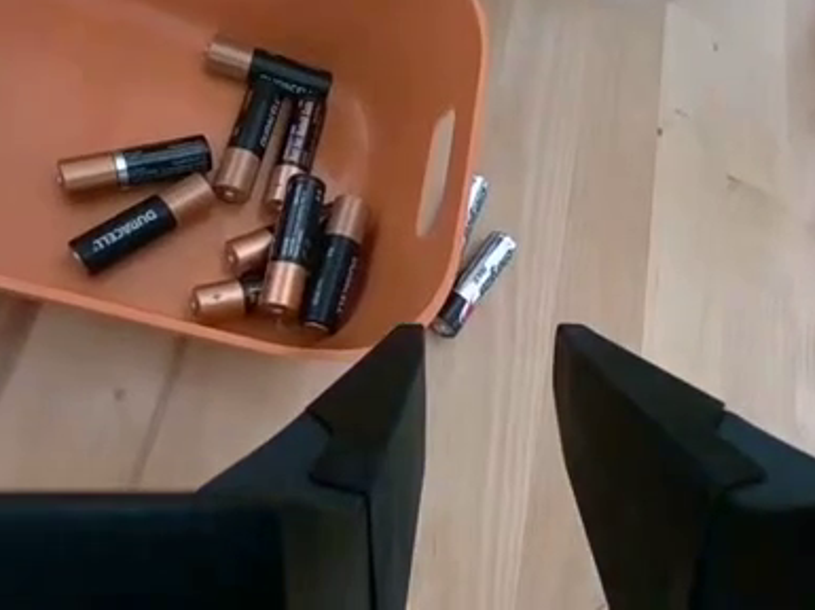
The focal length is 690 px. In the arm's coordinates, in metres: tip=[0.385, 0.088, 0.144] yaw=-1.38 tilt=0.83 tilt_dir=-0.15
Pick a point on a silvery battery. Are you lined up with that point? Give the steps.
Silvery battery: at (494, 257)
Spot straight below the gripper: (306, 444)
Gap right in the picture ≈ 0.068 m
Gap up in the picture ≈ 0.074 m
Picture right, in the arm's axes = (cos(yaw), sin(yaw)) = (cos(-1.38), sin(-1.38)) = (0.190, -0.982)
Picture up, in the arm's axes = (-sin(yaw), cos(yaw)) = (0.982, 0.190)
Move = gap right × picture right + gap up × picture up = 0.068 × (0.190, -0.982) + 0.074 × (0.982, 0.190) = (0.086, -0.053) m
Goal = tip + move = (0.385, 0.088) + (0.086, -0.053) = (0.471, 0.035) m
Length of the move = √(0.086² + (-0.053)²) = 0.101 m
Lined up (within 0.02 m)? 0.101 ≥ 0.02, so no
